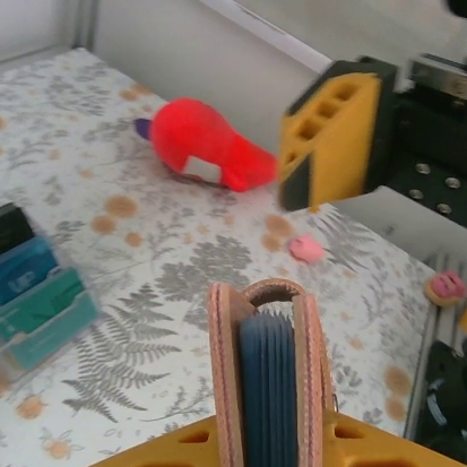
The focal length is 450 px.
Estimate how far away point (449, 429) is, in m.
0.507
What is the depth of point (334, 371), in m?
0.517
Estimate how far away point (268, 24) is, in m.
0.718
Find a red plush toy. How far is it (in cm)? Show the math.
Position in the image: (191, 137)
Opposite edges: (158, 111), (253, 187)
Size in the image = √((253 − 158)² + (187 − 111)²) = 122 px
True size ≈ 16.1 cm
Depth = focal length × true size ÷ size in the image = 450 × 16.1 ÷ 122 = 59.4 cm
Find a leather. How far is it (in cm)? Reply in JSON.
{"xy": [228, 306], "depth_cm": 6.6}
